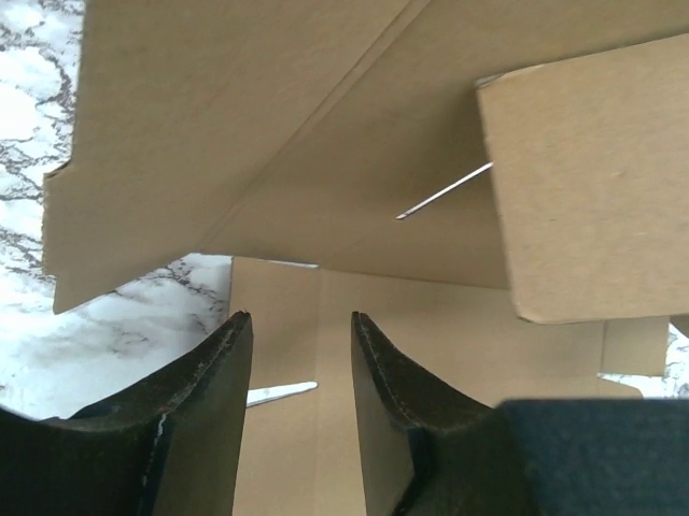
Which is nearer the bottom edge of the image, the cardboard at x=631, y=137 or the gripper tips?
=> the gripper tips
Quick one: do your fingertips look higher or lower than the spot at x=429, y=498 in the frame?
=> higher
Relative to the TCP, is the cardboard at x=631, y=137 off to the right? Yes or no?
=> yes
